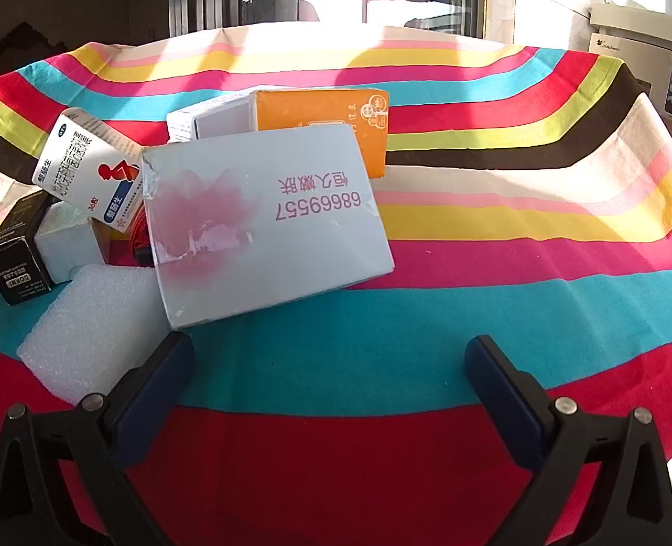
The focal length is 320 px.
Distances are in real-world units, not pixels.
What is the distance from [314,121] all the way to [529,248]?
0.486 feet

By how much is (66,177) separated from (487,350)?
0.200 meters

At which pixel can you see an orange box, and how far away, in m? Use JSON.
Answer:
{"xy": [325, 115], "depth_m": 0.144}

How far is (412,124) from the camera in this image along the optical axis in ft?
1.147

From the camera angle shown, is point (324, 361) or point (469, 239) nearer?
point (324, 361)

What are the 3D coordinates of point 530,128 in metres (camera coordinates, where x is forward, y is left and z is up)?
(0.316, -0.243, 0.172)

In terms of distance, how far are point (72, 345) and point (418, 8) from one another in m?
1.749

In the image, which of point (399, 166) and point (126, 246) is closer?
point (126, 246)

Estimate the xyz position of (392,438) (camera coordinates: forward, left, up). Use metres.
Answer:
(0.092, -0.018, -0.053)

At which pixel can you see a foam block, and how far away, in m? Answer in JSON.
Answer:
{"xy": [88, 329], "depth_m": 0.085}

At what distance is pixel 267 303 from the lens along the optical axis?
10.7 cm

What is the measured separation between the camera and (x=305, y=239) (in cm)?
11.4

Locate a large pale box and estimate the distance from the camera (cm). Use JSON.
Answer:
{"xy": [267, 219], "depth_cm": 10.9}

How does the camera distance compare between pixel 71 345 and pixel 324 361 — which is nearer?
pixel 71 345

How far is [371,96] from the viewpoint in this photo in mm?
147

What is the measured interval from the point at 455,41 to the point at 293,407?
0.587 meters

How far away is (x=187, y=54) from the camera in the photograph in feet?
1.336

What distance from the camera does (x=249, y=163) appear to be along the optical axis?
10.8cm

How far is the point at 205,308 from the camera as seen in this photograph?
3.93 inches

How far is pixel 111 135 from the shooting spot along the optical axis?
0.132m
